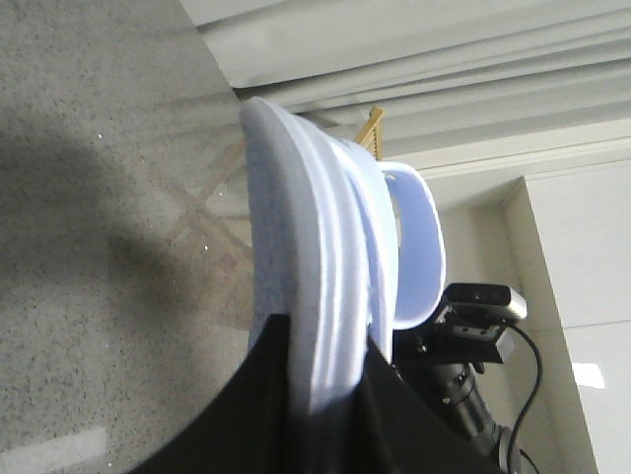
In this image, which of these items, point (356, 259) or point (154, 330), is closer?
point (356, 259)

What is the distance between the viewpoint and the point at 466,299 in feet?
1.421

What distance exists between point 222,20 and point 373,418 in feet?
2.543

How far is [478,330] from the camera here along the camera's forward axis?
1.206ft

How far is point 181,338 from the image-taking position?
0.544 m

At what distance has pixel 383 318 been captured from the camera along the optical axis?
13.0 cm

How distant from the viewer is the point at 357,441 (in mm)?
84

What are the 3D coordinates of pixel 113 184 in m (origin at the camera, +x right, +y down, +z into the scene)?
(-0.182, -0.030, 0.440)

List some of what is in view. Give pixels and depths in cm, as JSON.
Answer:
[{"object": "stand", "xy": [457, 331], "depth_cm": 37.2}]

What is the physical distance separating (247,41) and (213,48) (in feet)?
0.191

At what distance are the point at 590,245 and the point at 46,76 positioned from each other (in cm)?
157.9

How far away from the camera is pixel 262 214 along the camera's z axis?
4.73 inches

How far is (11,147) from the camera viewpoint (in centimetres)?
31.8

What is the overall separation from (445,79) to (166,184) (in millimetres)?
773

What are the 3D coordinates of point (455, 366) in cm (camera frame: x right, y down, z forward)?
(10.3, 11.0, 36.1)

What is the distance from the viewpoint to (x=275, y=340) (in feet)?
0.326

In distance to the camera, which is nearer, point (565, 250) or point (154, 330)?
point (154, 330)

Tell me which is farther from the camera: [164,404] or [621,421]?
[621,421]
